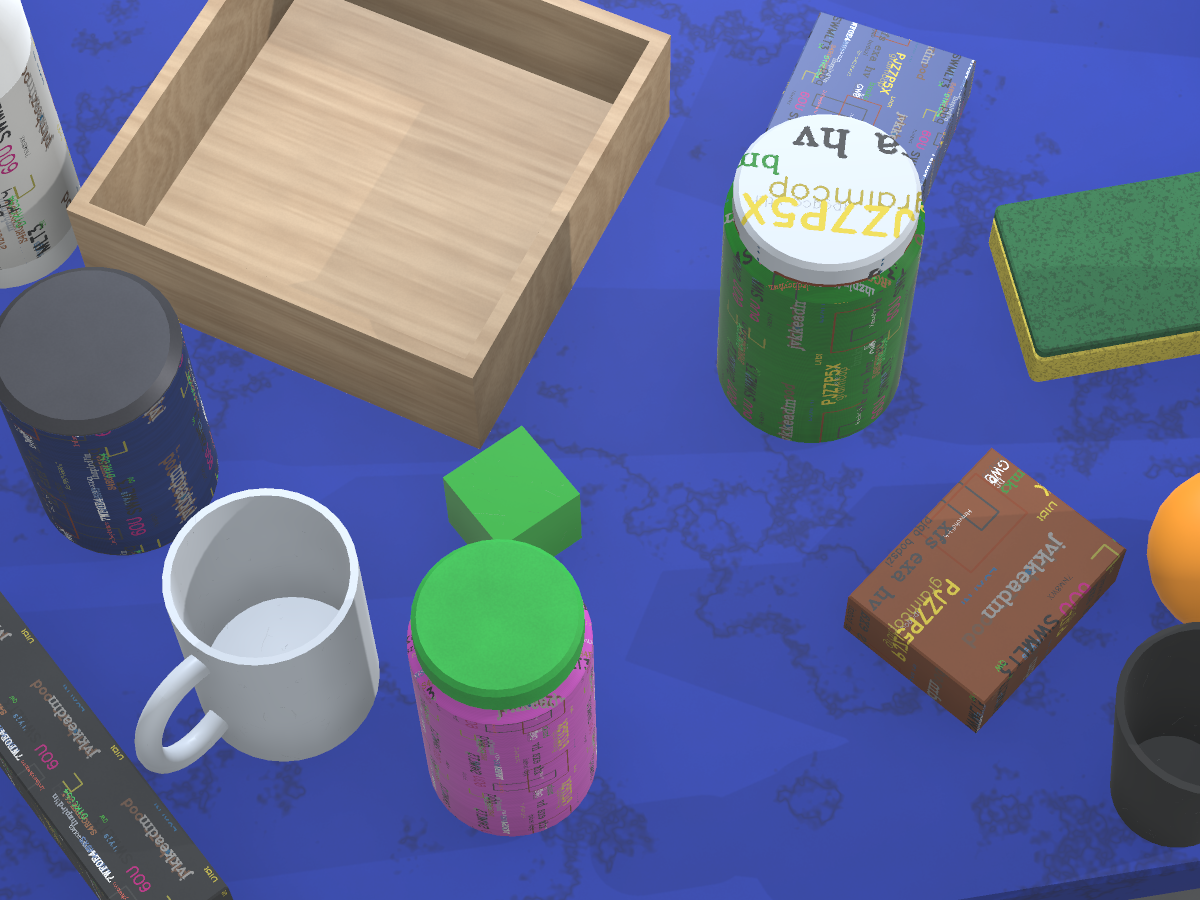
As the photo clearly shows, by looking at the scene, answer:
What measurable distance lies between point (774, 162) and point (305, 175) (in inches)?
9.95

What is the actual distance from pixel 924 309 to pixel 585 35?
18.8cm

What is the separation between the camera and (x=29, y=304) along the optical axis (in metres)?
1.044

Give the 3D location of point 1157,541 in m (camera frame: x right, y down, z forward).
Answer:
(0.217, 0.036, 1.065)

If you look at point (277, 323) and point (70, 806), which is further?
point (277, 323)

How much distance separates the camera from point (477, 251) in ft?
3.869

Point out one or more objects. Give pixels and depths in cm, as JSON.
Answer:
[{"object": "mug", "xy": [258, 606], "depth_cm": 109.9}, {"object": "block", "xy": [514, 497], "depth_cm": 108.2}]

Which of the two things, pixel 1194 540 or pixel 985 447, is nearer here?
pixel 1194 540

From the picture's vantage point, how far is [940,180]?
1.197 meters

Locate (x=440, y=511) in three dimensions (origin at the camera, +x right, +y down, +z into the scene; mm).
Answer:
(-65, 25, 1123)

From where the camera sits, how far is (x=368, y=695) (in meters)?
1.071

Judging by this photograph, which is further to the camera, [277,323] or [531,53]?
[531,53]

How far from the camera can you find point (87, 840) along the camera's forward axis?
101.0 centimetres

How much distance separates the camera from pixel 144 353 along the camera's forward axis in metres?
1.033

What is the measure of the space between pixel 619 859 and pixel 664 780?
0.037 m

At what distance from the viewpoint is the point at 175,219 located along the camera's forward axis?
1189mm

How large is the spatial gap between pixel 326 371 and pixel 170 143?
128mm

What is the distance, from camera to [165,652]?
1.095m
